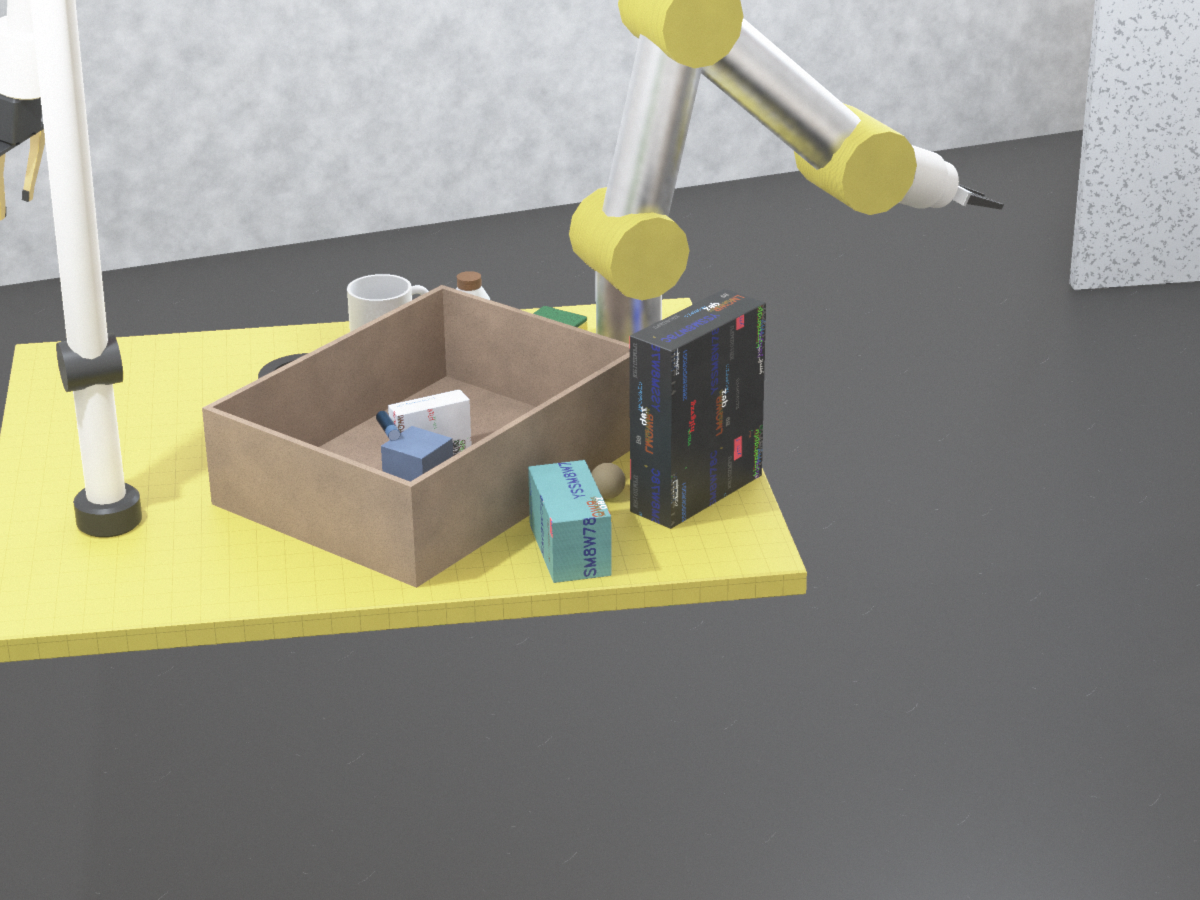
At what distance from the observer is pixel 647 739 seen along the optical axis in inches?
149.41

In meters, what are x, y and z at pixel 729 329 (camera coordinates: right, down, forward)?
(0.138, -0.129, 2.540)

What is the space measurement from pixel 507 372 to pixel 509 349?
3.2 centimetres

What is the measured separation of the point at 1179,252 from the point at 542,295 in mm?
1420

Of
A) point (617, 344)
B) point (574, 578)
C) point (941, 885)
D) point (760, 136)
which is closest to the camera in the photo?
point (574, 578)

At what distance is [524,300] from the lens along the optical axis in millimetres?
5286

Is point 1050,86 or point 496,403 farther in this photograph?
point 1050,86

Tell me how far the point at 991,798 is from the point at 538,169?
2506mm

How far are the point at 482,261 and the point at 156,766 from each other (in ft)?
6.61

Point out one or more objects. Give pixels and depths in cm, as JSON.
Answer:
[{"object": "battery", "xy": [388, 425], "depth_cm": 263.7}, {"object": "ball", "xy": [609, 480], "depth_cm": 261.0}]

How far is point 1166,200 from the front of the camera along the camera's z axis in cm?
522.6

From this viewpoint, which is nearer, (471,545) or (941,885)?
(471,545)

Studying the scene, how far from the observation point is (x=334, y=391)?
273.8 centimetres

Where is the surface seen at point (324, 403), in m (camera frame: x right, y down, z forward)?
(-0.316, -0.053, 2.730)

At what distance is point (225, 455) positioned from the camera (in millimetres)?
2584

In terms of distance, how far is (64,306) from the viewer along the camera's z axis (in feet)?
8.05

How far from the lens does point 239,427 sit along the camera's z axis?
2.55 m

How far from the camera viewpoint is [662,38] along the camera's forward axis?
8.787 ft
